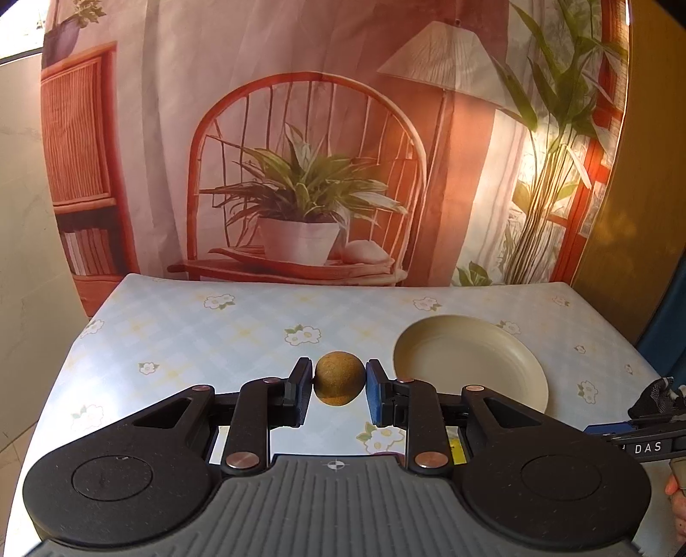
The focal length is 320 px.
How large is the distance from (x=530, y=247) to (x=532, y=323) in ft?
0.803

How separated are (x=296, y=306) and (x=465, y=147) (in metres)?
0.396

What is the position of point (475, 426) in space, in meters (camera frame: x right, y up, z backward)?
(0.037, -0.038, -0.074)

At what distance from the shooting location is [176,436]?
0.063 metres

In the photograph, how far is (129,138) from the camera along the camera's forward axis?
432 millimetres

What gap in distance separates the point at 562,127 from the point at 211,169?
0.677 m

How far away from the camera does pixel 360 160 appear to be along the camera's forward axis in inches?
19.50

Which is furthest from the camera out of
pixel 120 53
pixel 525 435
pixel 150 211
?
pixel 150 211

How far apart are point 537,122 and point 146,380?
29.45 inches

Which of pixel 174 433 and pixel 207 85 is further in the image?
pixel 207 85

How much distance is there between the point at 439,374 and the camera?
354mm

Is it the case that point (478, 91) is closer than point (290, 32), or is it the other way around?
point (290, 32)

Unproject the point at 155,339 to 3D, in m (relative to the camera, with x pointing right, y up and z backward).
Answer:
(-0.233, -0.070, -0.362)

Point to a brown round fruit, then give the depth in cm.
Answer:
[339, 378], 13.7 cm

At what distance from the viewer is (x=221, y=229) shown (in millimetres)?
556

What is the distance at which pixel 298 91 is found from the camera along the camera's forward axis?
42.6 cm

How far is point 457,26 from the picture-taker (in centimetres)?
36.3

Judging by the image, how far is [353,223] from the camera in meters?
0.559
